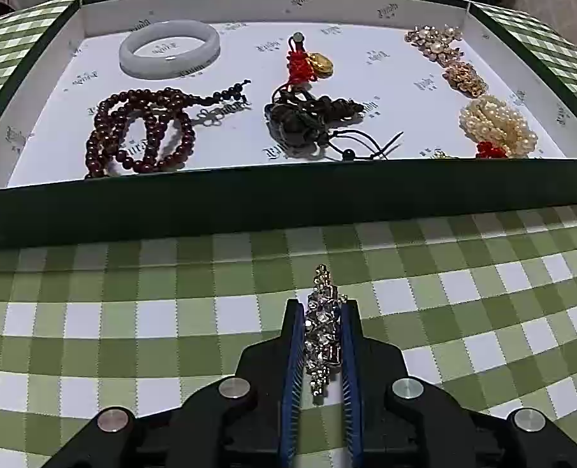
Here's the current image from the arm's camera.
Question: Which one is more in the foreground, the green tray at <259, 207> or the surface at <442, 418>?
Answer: the surface at <442, 418>

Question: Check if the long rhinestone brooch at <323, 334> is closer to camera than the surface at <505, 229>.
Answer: yes

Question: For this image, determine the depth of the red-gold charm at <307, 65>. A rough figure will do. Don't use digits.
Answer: twenty-one centimetres

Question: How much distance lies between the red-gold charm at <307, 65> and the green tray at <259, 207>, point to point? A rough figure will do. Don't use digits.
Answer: twelve centimetres

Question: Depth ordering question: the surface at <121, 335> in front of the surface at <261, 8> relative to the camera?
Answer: yes

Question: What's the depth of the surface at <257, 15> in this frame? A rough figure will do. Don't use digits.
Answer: twenty-seven centimetres

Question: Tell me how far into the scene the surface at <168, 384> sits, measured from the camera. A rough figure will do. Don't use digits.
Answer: twelve centimetres

